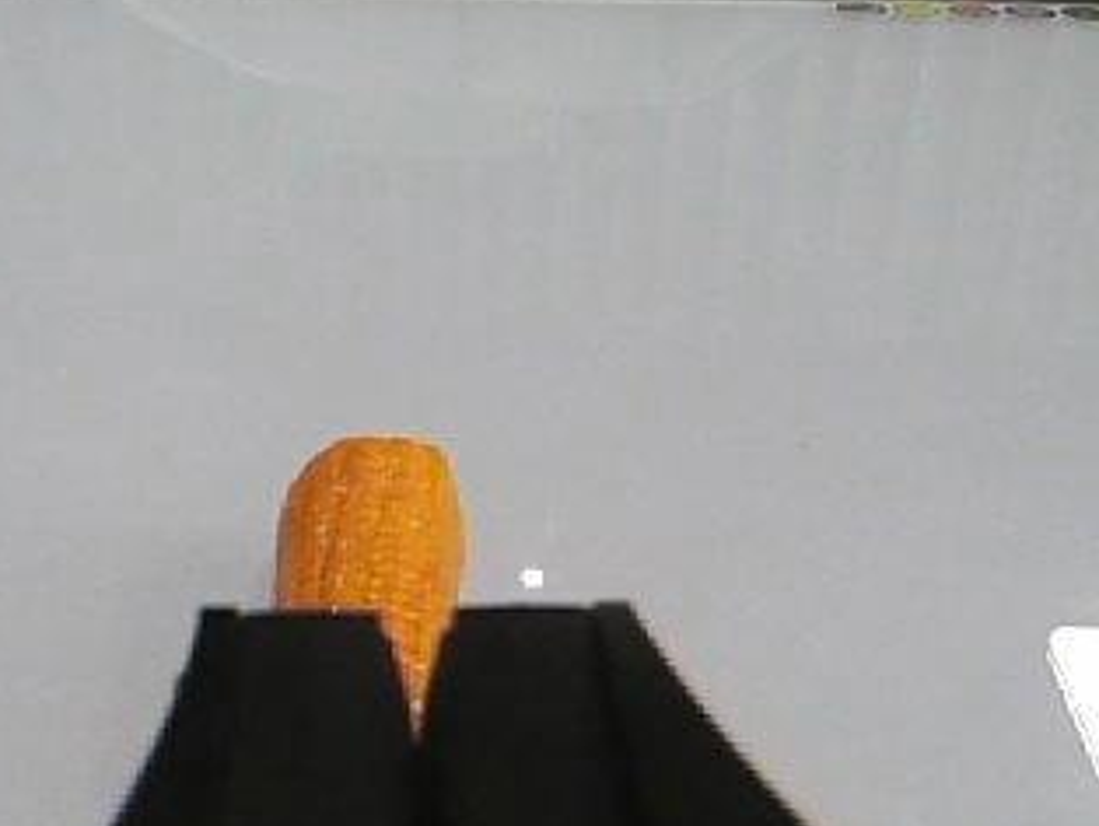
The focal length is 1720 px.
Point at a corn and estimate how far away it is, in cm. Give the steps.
Pixel: (376, 519)
Edges: (277, 553), (456, 589)
Size in pixels = √((456 - 277)² + (589 - 553)²) = 183 px
Physical size ≈ 4.0 cm
Depth = focal length × physical size / size in pixels = 1720 × 4.0 / 183 = 37.6 cm
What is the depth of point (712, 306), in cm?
57.9
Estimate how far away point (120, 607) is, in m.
0.426
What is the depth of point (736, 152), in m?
0.704
